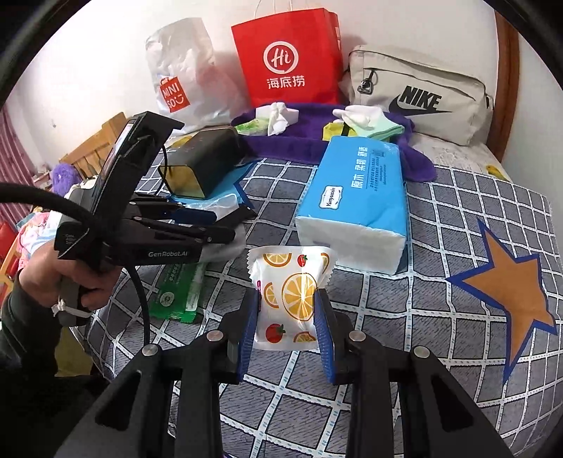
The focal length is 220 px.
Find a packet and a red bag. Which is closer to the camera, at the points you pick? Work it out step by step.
Packet: pixel (286, 276), depth ≈ 12.1 cm
Red bag: pixel (290, 54), depth ≈ 34.7 cm
Depths: 12.1 < 34.7
Answer: packet
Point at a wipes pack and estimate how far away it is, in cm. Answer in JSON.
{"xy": [352, 210], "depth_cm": 15.7}
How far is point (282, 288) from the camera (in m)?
0.120
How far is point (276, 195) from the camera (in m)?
0.271
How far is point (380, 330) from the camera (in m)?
0.147
